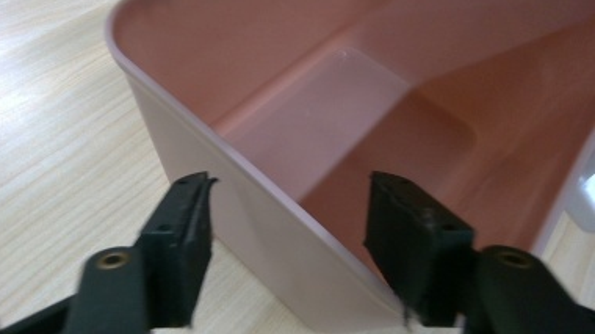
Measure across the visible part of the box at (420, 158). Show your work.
True size: about 17.3 cm
Edge pixels: (160, 158), (587, 158)
Size in the image = 587 - 160 = 427 px
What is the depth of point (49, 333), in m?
0.063
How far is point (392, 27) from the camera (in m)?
0.271
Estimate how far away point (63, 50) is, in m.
0.282
